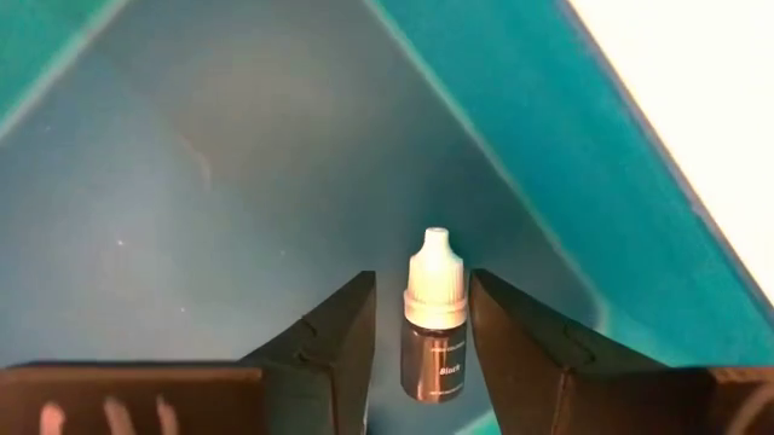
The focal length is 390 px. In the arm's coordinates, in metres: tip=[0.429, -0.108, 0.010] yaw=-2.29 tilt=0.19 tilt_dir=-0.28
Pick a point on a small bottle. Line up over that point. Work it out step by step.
Small bottle: pixel (433, 331)
Where the gripper would land: (426, 289)
Offset right in the image ≈ 0.002 m
Offset up in the image ≈ -0.008 m
Image right, in the arm's axes = (cos(yaw), sin(yaw)) = (cos(-2.29), sin(-2.29)) = (-0.659, -0.752)
Image up, in the arm's axes = (-sin(yaw), cos(yaw)) = (0.752, -0.659)
Move = offset right * image right + offset up * image up = 0.002 * (-0.659, -0.752) + (-0.008) * (0.752, -0.659) = (-0.007, 0.004) m
New position = tip + move = (0.429, -0.108) + (-0.007, 0.004) = (0.422, -0.104) m
Length of the move = sqrt((-0.007)^2 + 0.004^2) = 0.008 m
Already lined up (within 0.02 m)? 0.008 < 0.02, so yes
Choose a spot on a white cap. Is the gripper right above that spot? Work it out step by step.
White cap: pixel (433, 295)
Where the gripper would land: (426, 289)
Offset right in the image ≈ 0.002 m
Offset up in the image ≈ 0.001 m
Image right, in the arm's axes = (cos(yaw), sin(yaw)) = (cos(-2.29), sin(-2.29)) = (-0.659, -0.752)
Image up, in the arm's axes = (-sin(yaw), cos(yaw)) = (0.752, -0.659)
Move = offset right * image right + offset up * image up = 0.002 * (-0.659, -0.752) + 0.001 * (0.752, -0.659) = (-0.001, -0.002) m
New position = tip + move = (0.429, -0.108) + (-0.001, -0.002) = (0.428, -0.110) m
Length of the move = sqrt((-0.001)^2 + (-0.002)^2) = 0.002 m
Lined up (within 0.02 m)? 0.002 < 0.02, so yes
